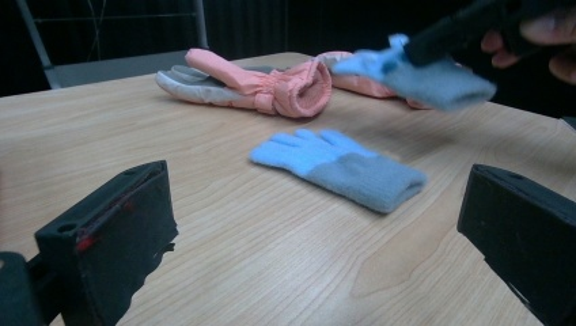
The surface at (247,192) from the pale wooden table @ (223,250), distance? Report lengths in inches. ~2.2 in.
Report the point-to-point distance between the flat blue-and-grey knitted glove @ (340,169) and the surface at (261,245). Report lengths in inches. ~3.3 in.
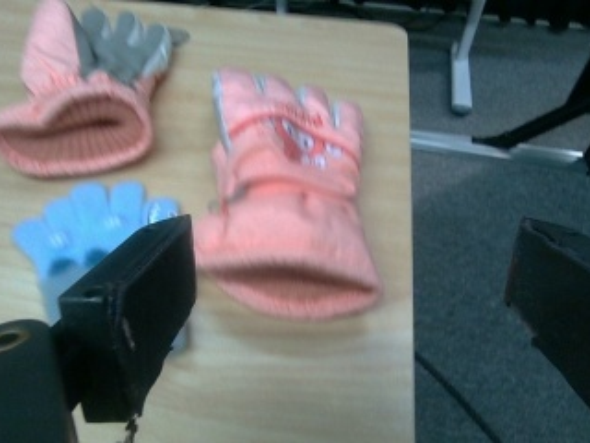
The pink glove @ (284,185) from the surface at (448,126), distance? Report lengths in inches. ~49.5 in.
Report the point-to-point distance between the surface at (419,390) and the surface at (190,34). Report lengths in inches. ~28.2 in.
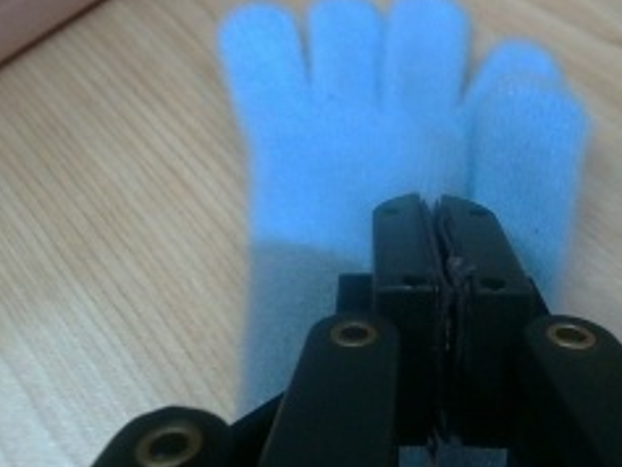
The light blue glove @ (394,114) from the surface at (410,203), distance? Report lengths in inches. ~1.0 in.
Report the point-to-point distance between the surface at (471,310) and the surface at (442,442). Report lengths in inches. ~0.9 in.
